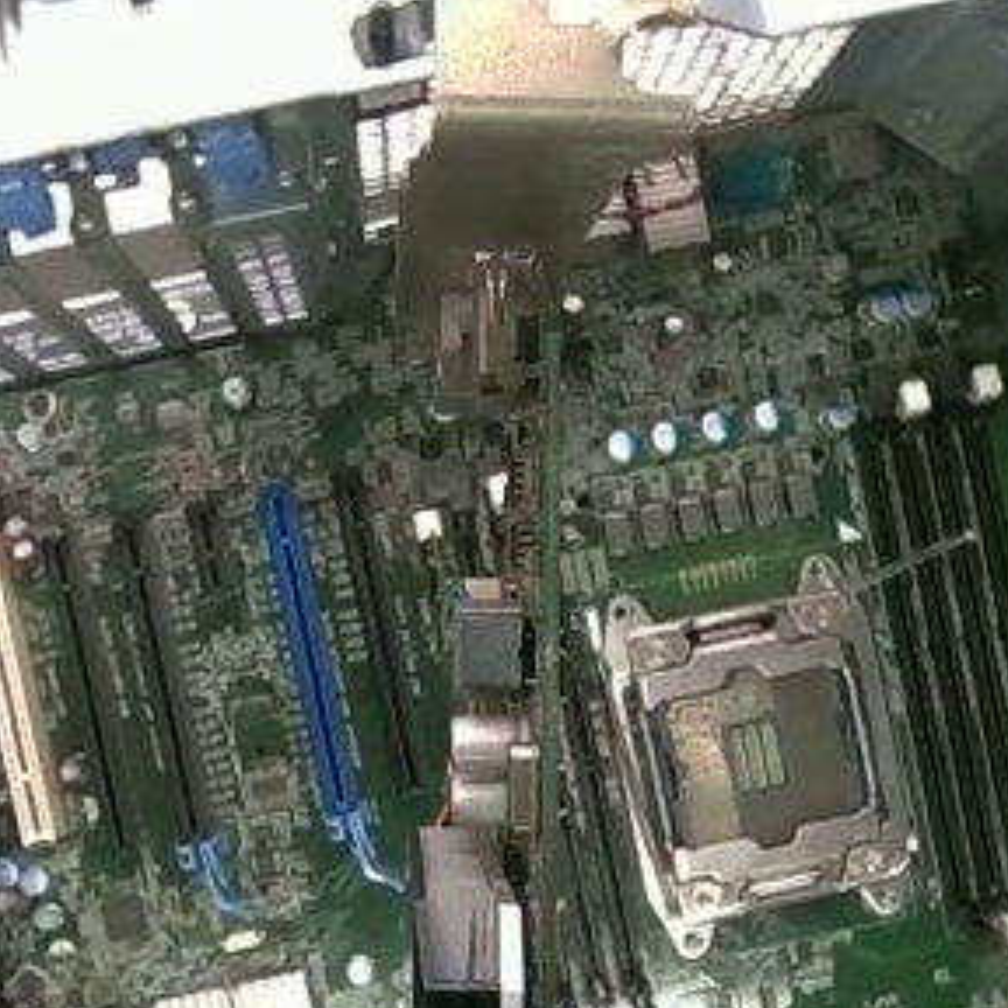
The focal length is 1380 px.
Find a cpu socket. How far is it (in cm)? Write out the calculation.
Position in the image: (747, 708)
Endpoints: (726, 610), (787, 901)
Span in the image = sqrt((787 - 726)**2 + (901 - 610)**2) = 297 px
Actual span ~ 8.3 cm
Depth = focal length * actual span / span in the image = 1380 * 8.3 / 297 = 38.6 cm
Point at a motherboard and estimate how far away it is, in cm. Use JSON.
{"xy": [173, 586], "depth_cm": 38.3}
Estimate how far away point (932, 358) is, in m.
0.381
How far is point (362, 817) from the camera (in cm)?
38.0
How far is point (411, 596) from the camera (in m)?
0.383
